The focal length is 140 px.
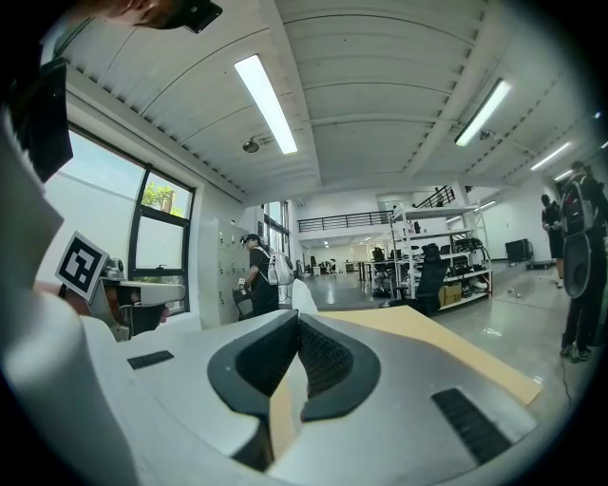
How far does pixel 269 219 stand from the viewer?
14.199 feet

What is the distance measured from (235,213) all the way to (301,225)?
2.516 m

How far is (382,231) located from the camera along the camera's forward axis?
14.287ft

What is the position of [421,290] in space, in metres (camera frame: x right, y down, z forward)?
(1.583, 0.647, 1.524)

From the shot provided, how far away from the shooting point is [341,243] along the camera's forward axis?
4985 millimetres

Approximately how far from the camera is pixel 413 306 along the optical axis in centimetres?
143.3

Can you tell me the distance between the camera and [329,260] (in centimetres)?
504.4

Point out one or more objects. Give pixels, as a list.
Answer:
- tissue (302, 297)

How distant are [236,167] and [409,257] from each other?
3.209 meters

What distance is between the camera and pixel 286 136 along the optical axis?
52.97 inches

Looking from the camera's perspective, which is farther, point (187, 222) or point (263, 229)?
point (263, 229)

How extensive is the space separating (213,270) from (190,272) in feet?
1.765

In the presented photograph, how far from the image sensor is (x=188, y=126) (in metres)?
1.218

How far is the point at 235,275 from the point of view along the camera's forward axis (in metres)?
2.146

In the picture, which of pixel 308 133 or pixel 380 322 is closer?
pixel 380 322

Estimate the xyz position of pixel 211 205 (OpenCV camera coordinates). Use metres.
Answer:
(-1.604, -0.652, 2.287)

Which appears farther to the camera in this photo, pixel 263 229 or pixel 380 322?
pixel 263 229

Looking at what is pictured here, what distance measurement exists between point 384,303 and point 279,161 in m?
3.044
